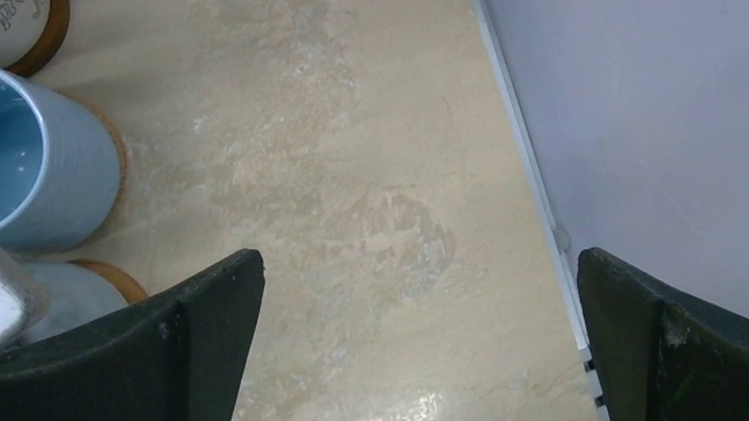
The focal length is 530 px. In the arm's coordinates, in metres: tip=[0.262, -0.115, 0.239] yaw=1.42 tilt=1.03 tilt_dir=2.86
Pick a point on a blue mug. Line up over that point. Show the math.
Blue mug: pixel (52, 168)
Going straight down, the gripper lands at: (353, 265)
Error right in the image: about -0.153 m
Error up in the image: about 0.047 m
Image right, in the arm's axes = (cos(yaw), sin(yaw)) = (cos(1.42), sin(1.42)) = (0.150, 0.989)
Image up, in the arm's axes = (-sin(yaw), cos(yaw)) = (-0.989, 0.150)
Move = error right * image right + error up * image up = -0.153 * (0.150, 0.989) + 0.047 * (-0.989, 0.150) = (-0.069, -0.144) m
New position = tip + move = (0.262, -0.115) + (-0.069, -0.144) = (0.193, -0.259) m
Length of the move = sqrt((-0.069)^2 + (-0.144)^2) = 0.160 m
Lined up already (within 0.02 m)? 0.160 >= 0.02, so no
